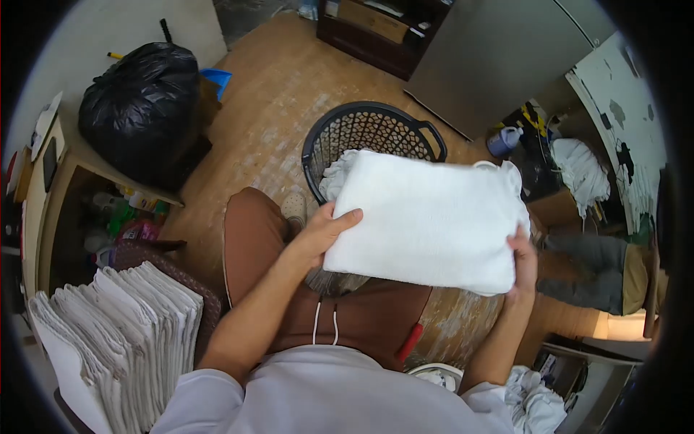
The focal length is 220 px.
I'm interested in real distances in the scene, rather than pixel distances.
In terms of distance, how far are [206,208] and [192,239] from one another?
16.8cm

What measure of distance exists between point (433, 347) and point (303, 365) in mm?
969

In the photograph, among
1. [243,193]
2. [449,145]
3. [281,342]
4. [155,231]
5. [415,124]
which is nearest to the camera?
[281,342]

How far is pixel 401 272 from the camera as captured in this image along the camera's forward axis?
29.2cm

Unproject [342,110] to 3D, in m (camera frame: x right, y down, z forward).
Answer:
(0.023, -0.360, 0.674)

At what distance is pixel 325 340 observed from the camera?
390 mm

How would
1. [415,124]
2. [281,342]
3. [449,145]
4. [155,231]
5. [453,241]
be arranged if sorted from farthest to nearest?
[449,145], [155,231], [415,124], [281,342], [453,241]

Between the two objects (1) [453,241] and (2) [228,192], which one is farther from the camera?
(2) [228,192]

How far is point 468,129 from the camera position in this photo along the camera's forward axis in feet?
3.544

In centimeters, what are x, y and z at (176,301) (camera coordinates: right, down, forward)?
(-34.5, 17.7, 36.1)

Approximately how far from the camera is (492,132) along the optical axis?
3.458 feet

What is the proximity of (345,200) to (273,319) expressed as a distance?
0.724ft

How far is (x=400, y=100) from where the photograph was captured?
1096mm

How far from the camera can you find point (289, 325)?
1.282 feet

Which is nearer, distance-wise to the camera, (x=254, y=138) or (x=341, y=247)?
(x=341, y=247)

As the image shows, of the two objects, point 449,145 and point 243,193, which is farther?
point 449,145

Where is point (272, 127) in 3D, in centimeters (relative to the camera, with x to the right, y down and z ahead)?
(-31.5, -45.1, 99.5)

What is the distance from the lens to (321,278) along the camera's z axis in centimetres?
92.8

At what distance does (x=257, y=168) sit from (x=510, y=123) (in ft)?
4.899

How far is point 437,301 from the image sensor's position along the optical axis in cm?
96.9

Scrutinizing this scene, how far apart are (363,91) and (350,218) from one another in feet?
3.478

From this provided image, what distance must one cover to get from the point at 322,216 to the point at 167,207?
3.004 ft

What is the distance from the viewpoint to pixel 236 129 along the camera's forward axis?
97.6cm
